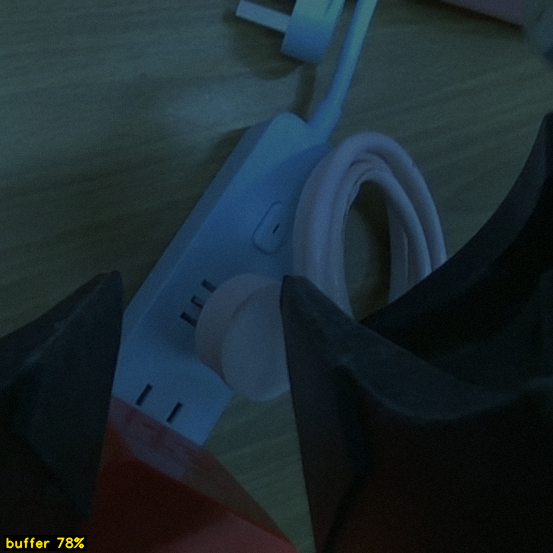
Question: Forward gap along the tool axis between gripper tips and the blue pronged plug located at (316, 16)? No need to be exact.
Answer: ~101 mm

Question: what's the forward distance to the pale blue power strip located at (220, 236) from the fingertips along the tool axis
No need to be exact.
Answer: ~37 mm

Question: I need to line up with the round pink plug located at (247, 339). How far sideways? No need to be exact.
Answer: 13 mm to the right

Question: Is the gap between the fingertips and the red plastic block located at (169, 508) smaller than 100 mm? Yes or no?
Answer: Yes

